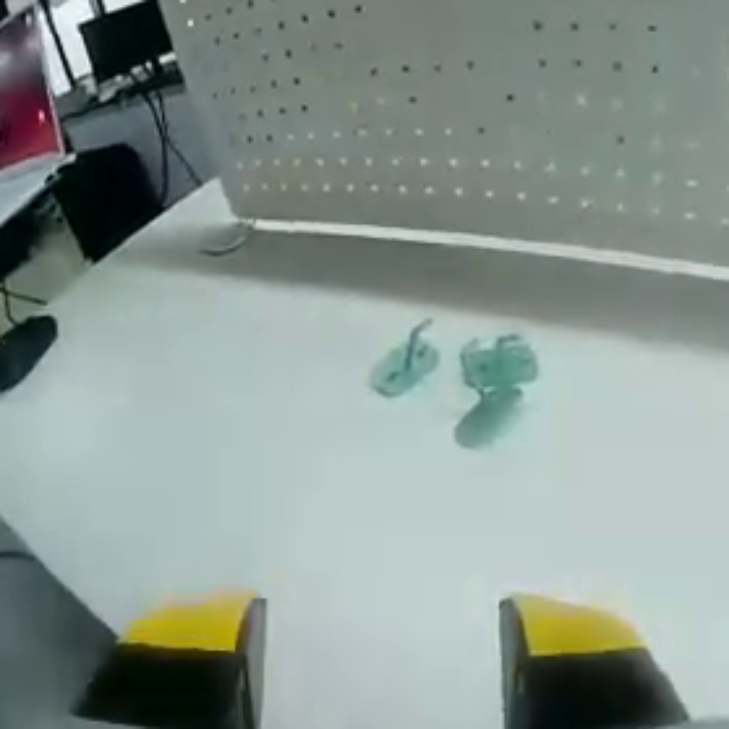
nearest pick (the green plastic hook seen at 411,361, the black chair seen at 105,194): the green plastic hook
